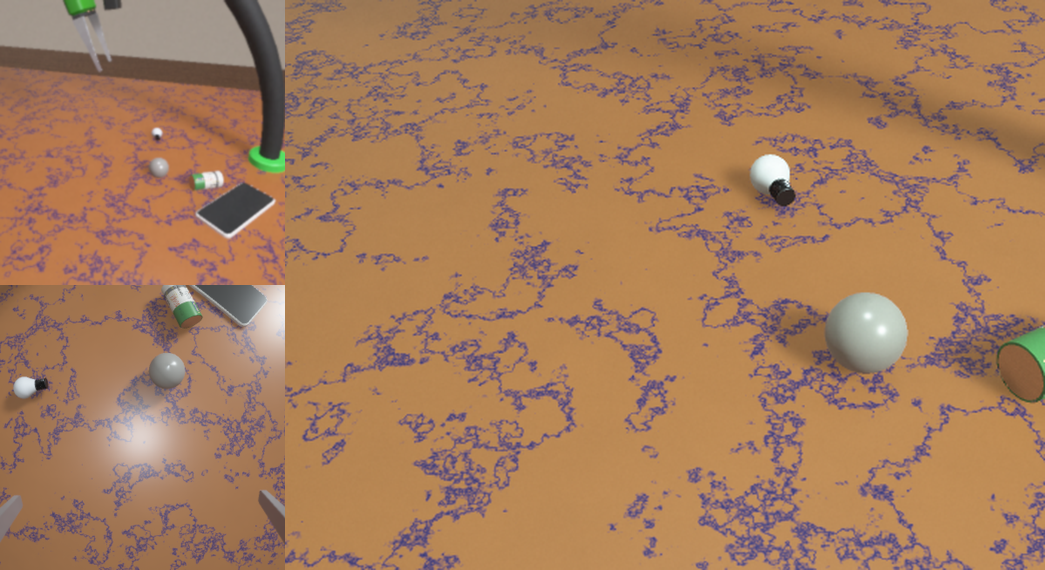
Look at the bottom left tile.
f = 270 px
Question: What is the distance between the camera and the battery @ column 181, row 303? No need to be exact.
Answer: 314mm

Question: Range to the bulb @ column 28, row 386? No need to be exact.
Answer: 302mm

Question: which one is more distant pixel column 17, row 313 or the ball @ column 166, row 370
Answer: pixel column 17, row 313

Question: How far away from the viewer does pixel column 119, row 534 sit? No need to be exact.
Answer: 309mm

